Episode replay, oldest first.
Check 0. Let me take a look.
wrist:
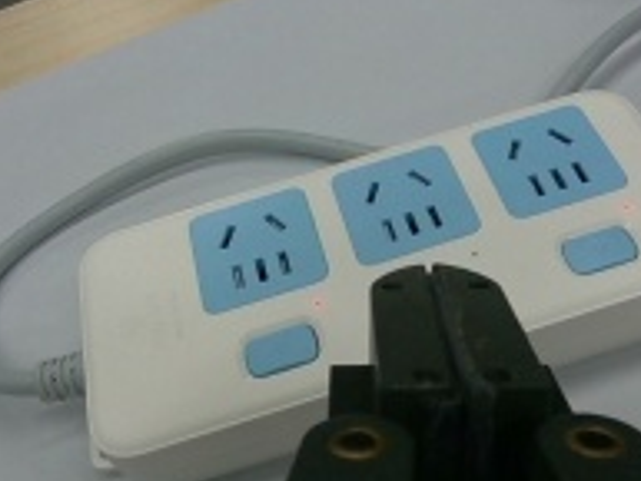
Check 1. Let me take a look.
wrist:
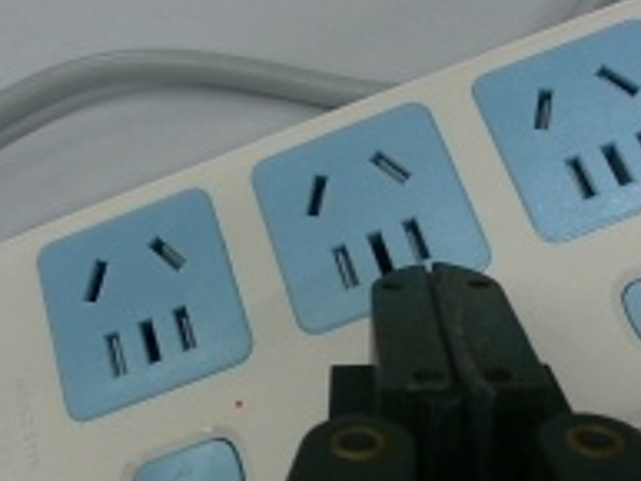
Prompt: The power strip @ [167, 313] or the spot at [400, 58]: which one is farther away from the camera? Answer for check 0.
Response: The spot at [400, 58]

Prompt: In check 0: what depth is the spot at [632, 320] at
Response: 17.9 centimetres

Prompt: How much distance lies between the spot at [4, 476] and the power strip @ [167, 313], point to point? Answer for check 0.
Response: 6.8 centimetres

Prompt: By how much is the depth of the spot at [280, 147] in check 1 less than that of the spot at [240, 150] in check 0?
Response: 12.9 centimetres

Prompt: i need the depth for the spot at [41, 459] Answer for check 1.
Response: 12.2 centimetres

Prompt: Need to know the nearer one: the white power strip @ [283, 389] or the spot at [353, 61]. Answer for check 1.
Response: The white power strip @ [283, 389]

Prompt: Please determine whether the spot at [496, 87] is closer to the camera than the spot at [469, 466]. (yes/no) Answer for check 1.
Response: No

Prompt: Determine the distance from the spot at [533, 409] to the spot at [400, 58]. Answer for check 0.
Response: 22.6 centimetres

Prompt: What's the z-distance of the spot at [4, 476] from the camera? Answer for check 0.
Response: 20.4 centimetres

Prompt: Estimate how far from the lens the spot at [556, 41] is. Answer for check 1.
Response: 13.0 centimetres

